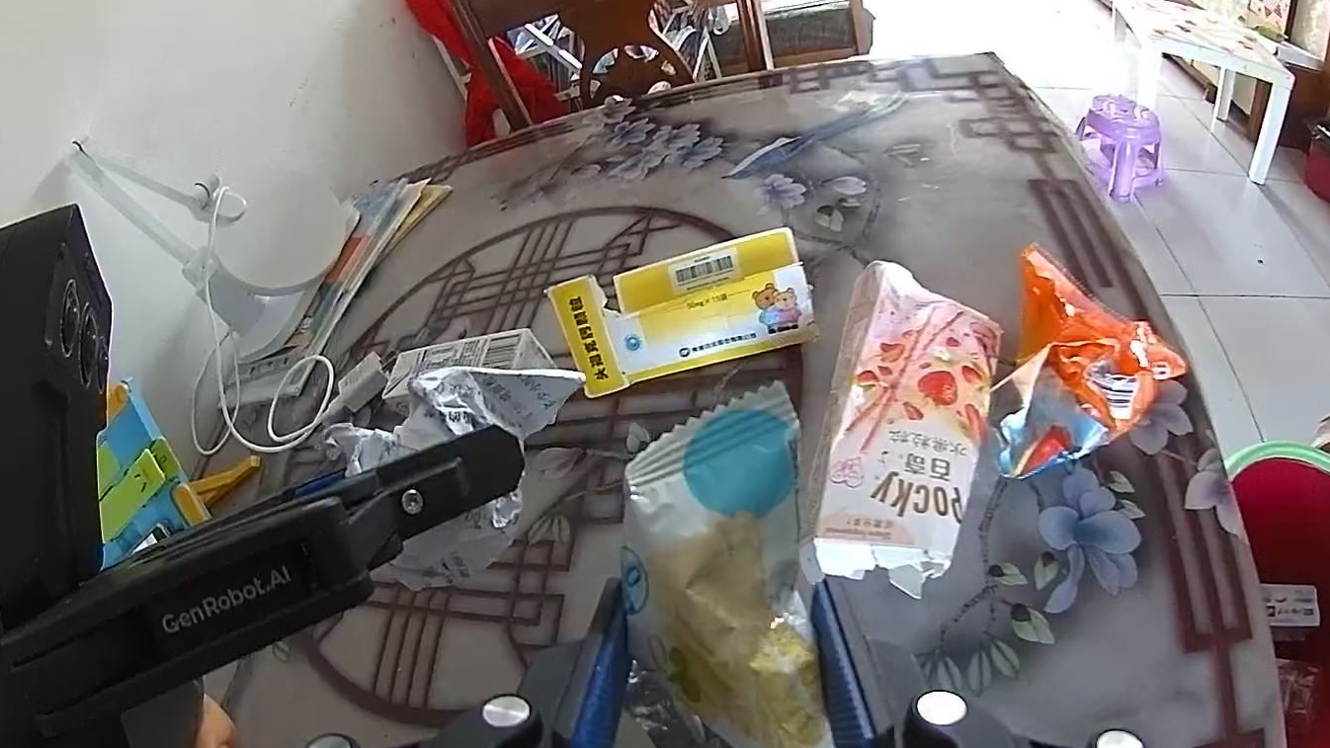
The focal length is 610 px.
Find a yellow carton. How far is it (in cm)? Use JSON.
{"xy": [736, 296], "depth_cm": 33.8}
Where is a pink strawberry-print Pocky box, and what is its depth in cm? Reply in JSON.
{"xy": [917, 359], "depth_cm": 27.5}
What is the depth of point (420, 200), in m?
0.624
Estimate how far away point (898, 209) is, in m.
0.405
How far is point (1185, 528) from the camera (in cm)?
23.2
